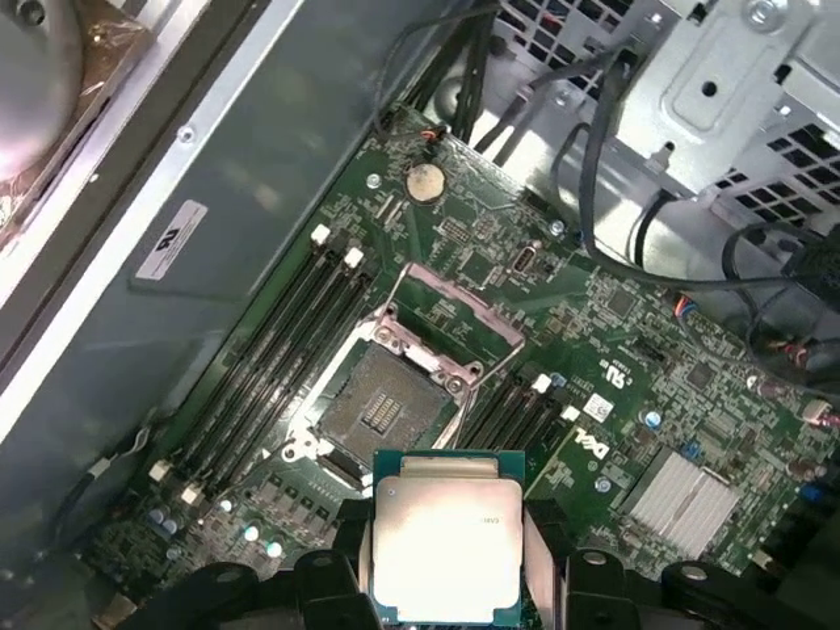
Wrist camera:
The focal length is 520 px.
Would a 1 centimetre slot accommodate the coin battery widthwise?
no

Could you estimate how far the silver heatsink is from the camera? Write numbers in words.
twenty-seven centimetres

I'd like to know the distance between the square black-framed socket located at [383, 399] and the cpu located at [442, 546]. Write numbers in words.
fourteen centimetres

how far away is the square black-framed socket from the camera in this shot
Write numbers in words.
twenty-eight centimetres

